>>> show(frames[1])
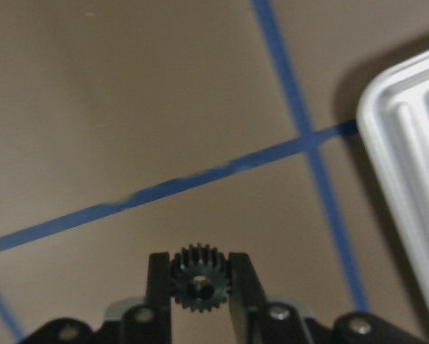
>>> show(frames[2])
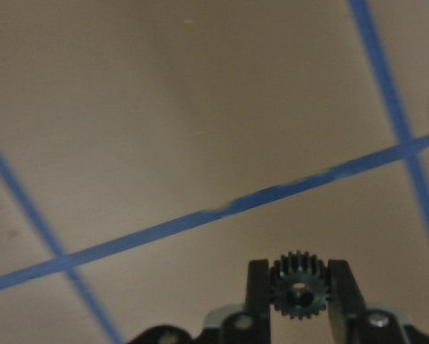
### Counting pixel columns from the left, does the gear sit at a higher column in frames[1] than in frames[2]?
no

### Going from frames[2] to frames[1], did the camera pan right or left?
right

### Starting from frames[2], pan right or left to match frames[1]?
right

